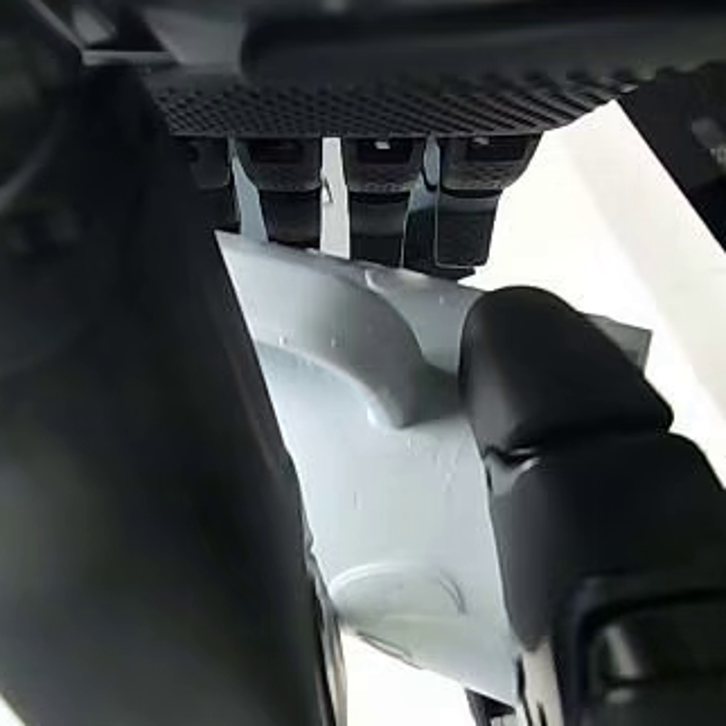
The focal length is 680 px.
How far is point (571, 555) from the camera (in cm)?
6.2
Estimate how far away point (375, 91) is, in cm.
6.6
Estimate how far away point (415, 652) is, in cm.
10.8
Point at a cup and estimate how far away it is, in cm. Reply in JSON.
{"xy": [402, 447], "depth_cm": 10.1}
